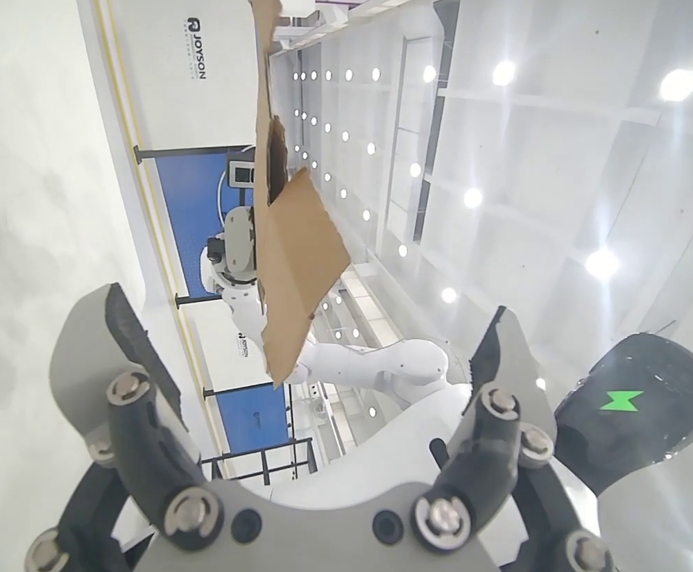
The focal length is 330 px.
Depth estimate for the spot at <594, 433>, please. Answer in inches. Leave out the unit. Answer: 20.4
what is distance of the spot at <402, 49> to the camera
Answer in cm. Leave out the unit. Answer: 561.1
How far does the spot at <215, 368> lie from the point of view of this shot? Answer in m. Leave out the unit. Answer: 4.222
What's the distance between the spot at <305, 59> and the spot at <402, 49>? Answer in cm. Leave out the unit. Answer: 281.4
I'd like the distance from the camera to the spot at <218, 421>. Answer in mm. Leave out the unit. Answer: 4433
